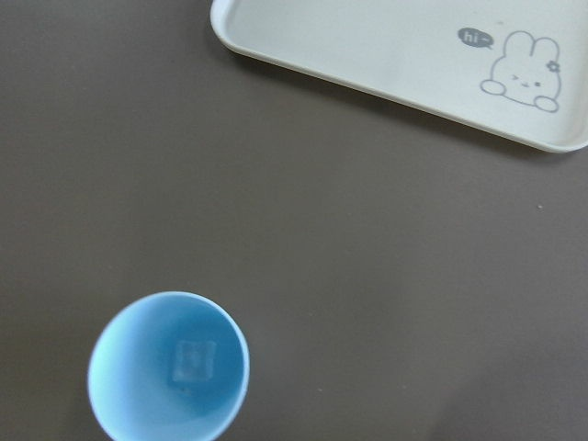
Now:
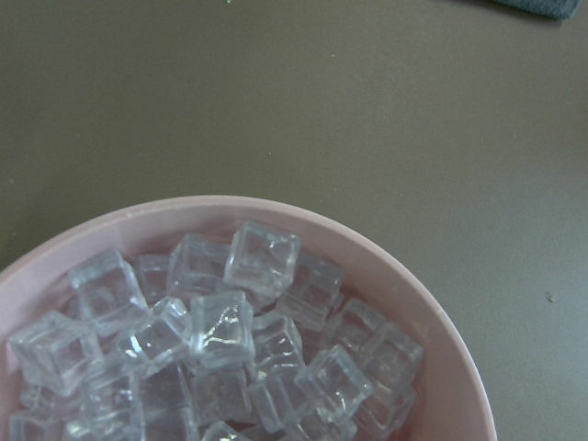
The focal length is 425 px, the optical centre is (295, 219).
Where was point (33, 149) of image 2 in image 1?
[416, 360]
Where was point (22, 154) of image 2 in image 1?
[409, 366]
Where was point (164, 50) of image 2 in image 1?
[498, 259]
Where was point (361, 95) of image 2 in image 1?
out of view
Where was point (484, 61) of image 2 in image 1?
out of view
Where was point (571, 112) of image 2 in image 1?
out of view
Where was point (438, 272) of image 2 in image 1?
out of view
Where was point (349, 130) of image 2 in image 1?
out of view
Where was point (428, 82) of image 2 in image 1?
out of view
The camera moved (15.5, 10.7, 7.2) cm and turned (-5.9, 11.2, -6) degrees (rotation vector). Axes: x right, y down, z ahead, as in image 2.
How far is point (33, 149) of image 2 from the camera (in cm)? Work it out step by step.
Match in image 1: (416, 360)
Lens distortion: small
With the camera's turn undone = (416, 360) rotated by (5.9, -11.2, 6) degrees = (316, 316)
Shift in x = 316 - 33 = 283 px
Pixels from centre = 316 - 295 = 21 px
Depth = (focal length · move right - pixels from centre · move ahead) / shift = (425 · 15.5 - 21 · 7.2) / 283 = (6587.5 - 151.2) / 283 = 6436.3 / 283 = 22.7 cm
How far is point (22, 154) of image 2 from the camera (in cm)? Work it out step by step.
Match in image 1: (409, 366)
Lens distortion: small
With the camera's turn undone = (409, 366) rotated by (5.9, -11.2, 6) degrees = (309, 321)
Shift in x = 309 - 22 = 287 px
Pixels from centre = 309 - 295 = 14 px
Depth = (focal length · move right - pixels from centre · move ahead) / shift = (425 · 15.5 - 14 · 7.2) / 287 = (6587.5 - 100.8) / 287 = 6486.7 / 287 = 22.6 cm
